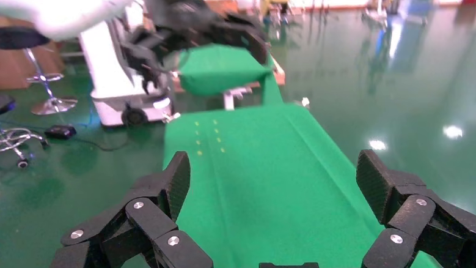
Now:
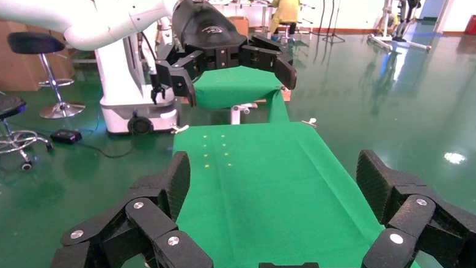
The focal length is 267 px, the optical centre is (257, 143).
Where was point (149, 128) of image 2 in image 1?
[143, 119]
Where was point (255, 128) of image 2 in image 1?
[247, 112]
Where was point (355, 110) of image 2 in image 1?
[351, 89]
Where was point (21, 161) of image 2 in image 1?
[16, 159]
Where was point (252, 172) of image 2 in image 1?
[246, 157]
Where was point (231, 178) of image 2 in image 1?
[225, 164]
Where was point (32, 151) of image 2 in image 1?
[27, 148]
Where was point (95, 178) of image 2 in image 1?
[92, 172]
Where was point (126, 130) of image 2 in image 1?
[120, 122]
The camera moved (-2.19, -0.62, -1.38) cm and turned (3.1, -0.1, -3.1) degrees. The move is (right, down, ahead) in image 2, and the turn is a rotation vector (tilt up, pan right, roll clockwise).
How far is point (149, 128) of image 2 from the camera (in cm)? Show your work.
Same point in image 1: (143, 119)
Lens distortion: small
Corrected for the turn = (143, 119) rotated by (-3.1, 0.1, 3.1) degrees = (145, 127)
Disparity in x = 145 - 149 = -4 px, too small to triangulate
Depth: about 214.2 cm
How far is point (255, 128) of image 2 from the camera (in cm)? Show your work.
Same point in image 1: (247, 112)
Lens distortion: small
Corrected for the turn = (247, 112) rotated by (-3.1, 0.1, 3.1) degrees = (249, 126)
Disparity in x = 249 - 255 = -6 px, too small to triangulate
Depth: about 114.3 cm
